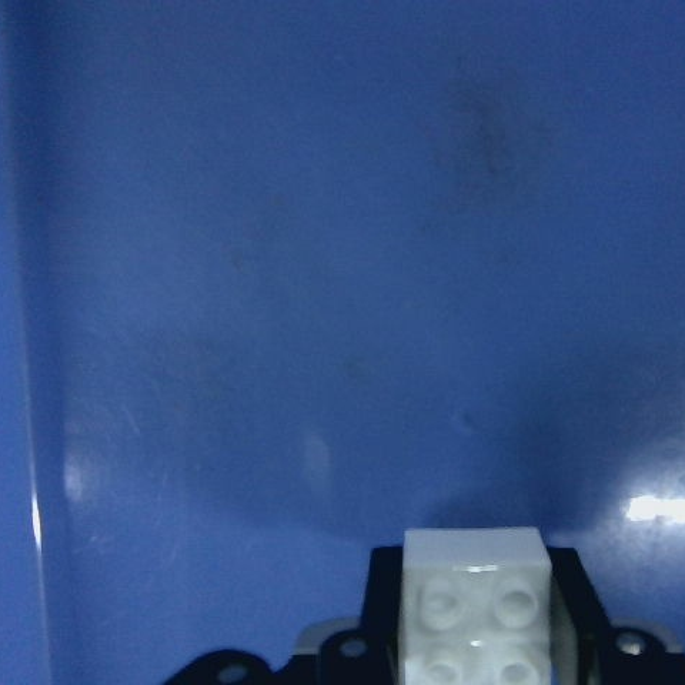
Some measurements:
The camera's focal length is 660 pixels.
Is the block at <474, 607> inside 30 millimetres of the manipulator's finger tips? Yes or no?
Yes
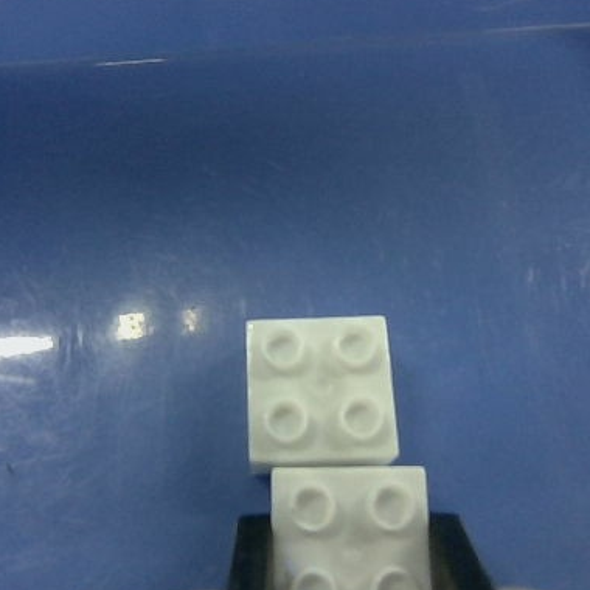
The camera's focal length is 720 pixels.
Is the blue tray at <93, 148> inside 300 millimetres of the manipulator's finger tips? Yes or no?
Yes
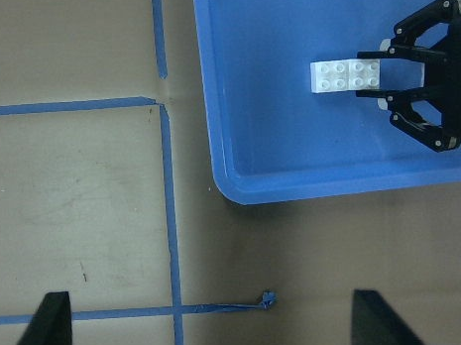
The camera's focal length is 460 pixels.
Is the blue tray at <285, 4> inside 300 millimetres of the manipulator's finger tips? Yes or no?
No
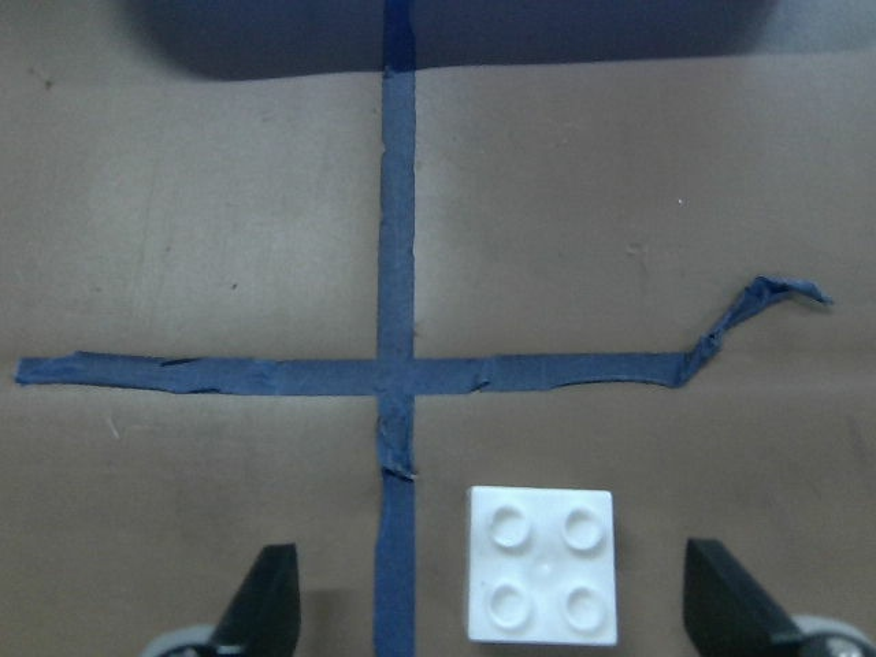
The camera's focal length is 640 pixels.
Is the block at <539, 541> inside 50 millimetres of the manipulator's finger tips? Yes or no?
Yes
